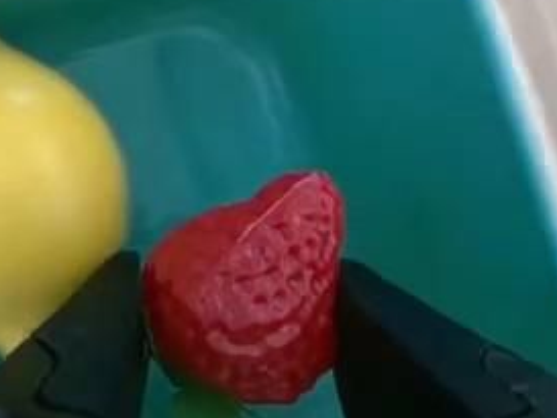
| the teal tupperware at pixel (264, 27) depth (from camera) | 0.142 metres |
| the red strawberry at pixel (241, 268) depth (from camera) | 0.094 metres |
| the red strawberry at pixel (241, 268) span across | 0.028 metres |
